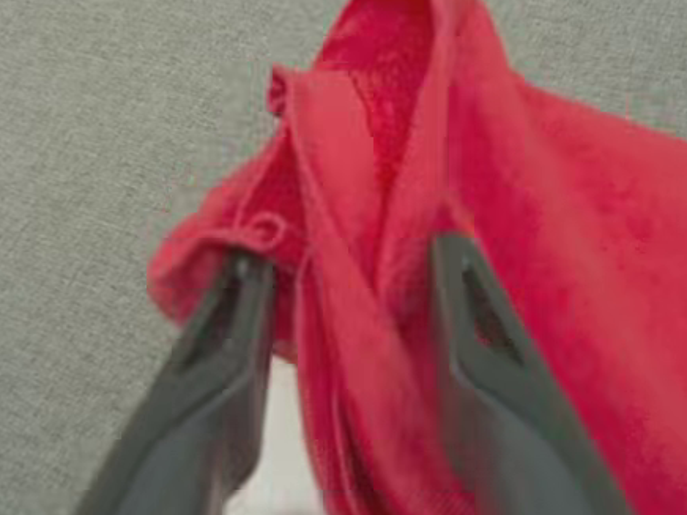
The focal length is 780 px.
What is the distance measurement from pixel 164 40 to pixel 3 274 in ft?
0.325

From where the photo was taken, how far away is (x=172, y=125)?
0.247 metres

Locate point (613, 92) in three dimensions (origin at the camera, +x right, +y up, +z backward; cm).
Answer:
(7.8, 4.7, -22.2)

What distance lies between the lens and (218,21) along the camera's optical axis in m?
0.269

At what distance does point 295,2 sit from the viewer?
0.267 metres

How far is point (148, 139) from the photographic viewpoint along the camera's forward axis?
0.808 feet

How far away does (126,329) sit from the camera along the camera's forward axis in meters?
0.212

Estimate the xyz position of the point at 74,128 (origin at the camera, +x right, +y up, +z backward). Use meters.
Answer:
(-0.090, 0.043, -0.256)

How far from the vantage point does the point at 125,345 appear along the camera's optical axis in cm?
21.0

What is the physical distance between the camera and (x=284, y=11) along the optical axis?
266mm

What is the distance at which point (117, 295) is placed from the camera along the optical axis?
0.219 metres

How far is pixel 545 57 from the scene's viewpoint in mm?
233

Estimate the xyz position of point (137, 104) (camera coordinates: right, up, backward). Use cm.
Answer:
(-6.9, 5.1, -25.5)
